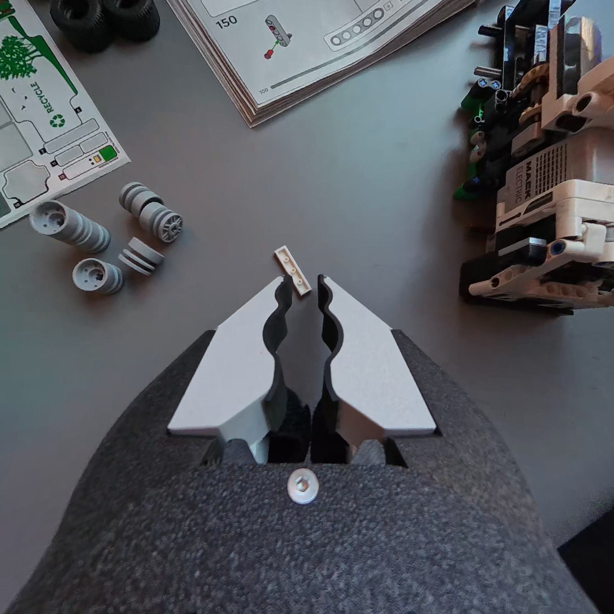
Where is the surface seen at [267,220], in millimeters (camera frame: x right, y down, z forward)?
(-25, -54, 161)

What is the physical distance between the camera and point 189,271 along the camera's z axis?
155 millimetres

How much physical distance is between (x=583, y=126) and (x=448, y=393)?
5.14 inches

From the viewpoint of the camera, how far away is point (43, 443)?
0.462 feet

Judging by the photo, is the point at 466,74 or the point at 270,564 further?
the point at 466,74

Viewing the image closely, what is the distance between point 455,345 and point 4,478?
0.264m

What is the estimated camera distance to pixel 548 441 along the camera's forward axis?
0.157 m

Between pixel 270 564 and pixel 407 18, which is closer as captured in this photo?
pixel 270 564

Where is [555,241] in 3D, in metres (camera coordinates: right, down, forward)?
(0.102, -0.027, 0.106)

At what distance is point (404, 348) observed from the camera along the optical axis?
8.8cm

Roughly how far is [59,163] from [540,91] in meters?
0.267

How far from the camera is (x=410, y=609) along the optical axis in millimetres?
37

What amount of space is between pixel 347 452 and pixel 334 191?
15.9 cm

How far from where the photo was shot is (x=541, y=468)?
0.508 ft

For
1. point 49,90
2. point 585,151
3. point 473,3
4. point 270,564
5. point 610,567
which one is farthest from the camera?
point 473,3

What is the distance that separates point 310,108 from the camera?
17.2 centimetres

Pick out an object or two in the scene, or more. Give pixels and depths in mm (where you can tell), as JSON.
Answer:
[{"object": "small white flat plate", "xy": [293, 271]}, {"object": "open instruction booklet", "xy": [315, 43], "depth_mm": 170}, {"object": "sticker sheet", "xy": [43, 116], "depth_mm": 160}]

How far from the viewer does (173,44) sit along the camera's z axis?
0.170m
